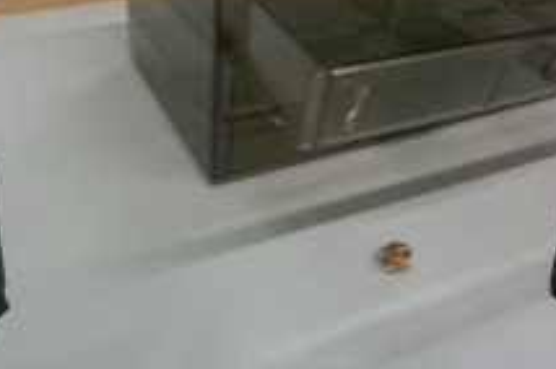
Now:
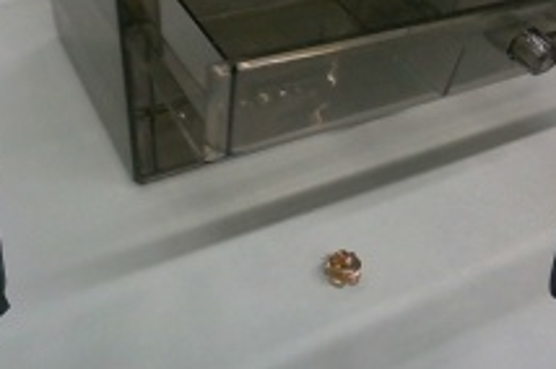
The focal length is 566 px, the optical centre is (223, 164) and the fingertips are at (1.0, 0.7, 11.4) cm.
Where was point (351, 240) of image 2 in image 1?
[401, 235]
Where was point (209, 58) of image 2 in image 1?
[305, 68]
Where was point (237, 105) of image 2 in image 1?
[329, 105]
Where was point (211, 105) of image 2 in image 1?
[309, 103]
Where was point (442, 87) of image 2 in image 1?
[485, 101]
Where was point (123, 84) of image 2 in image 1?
[210, 95]
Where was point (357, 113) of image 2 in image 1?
[419, 118]
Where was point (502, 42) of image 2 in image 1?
[535, 64]
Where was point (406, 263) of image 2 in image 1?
[451, 256]
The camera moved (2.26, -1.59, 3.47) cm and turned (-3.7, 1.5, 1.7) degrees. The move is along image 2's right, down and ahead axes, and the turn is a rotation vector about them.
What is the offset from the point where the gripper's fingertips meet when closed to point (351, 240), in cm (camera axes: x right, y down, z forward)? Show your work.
In image 1: (401, 235)
Lens distortion: small
Corrected for the turn = (401, 235) rotated by (3.7, -1.5, -1.7) degrees = (385, 193)
Parallax in y = 193 - 240 = -47 px
Pixels from centre = 193 - 164 = 29 px
Depth = (focal length × move down - pixels from centre × move ahead) / parallax = (566 × (-1.59) - 29 × 3.47) / (-47) = (-899.94 - 100.63) / (-47) = -1000.57 / (-47) = 21.3 cm
Right of the camera = (x - centre x) × depth / focal length = (351 - 223) × 21.3 / 566 = 4.8 cm
Down from the camera = (y - centre y) × depth / focal length = (240 - 164) × 21.3 / 566 = 2.9 cm
Offset = (right, down, depth) - fingertips = (4.8, 2.9, 21.3) - (1.0, 0.7, 11.4) = (3.8, 2.2, 9.9) cm
Between the fingers? no
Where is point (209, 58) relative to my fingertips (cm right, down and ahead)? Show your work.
In image 1: (305, 68)
Lens distortion: small
Corrected for the turn = (305, 68) rotated by (3.7, -1.5, -1.7) degrees = (287, 28)
Parallax in x = 287 - 209 = 78 px
Pixels from centre = 287 - 223 = 64 px
Depth = (focal length × move right - pixels from centre × move ahead) / parallax = (566 × 2.26 - 64 × 3.47) / 78 = (1279.16 - 222.08) / 78 = 1057.08 / 78 = 13.6 cm
Right of the camera = (x - centre x) × depth / focal length = (209 - 223) × 13.6 / 566 = -0.3 cm
Down from the camera = (y - centre y) × depth / focal length = (58 - 164) × 13.6 / 566 = -2.5 cm
Offset = (right, down, depth) - fingertips = (-0.3, -2.5, 13.6) - (1.0, 0.7, 11.4) = (-1.3, -3.2, 2.2) cm
Between the fingers? no
